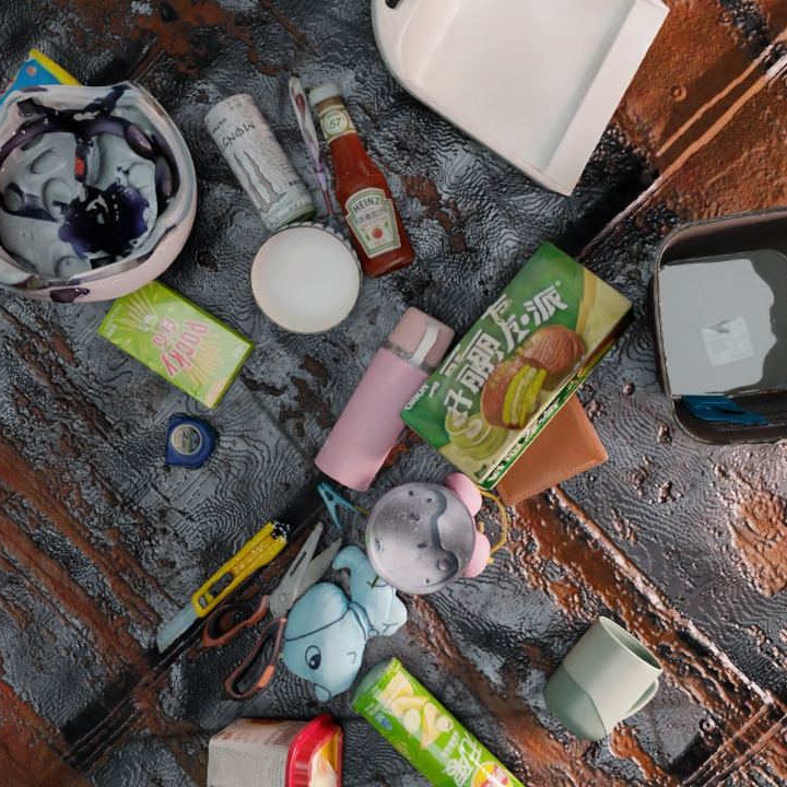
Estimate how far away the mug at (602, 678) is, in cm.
105.6
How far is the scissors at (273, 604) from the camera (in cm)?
110.5
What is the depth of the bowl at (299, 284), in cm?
106.0
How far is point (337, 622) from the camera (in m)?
1.07
